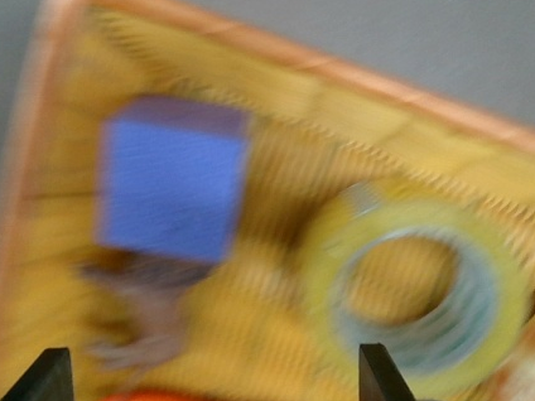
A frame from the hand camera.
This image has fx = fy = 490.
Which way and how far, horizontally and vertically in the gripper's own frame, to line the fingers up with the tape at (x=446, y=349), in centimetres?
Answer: Go 11.5 centimetres to the right and 4.3 centimetres down.
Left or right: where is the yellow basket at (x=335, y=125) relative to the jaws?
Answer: I'm going with right.
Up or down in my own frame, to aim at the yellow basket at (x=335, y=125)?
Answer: Up from the camera's view.
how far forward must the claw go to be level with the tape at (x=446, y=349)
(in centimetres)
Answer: 8.6 centimetres from the fingertips.
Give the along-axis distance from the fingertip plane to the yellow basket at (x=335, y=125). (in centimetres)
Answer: The yellow basket at (x=335, y=125): 9.9 centimetres.
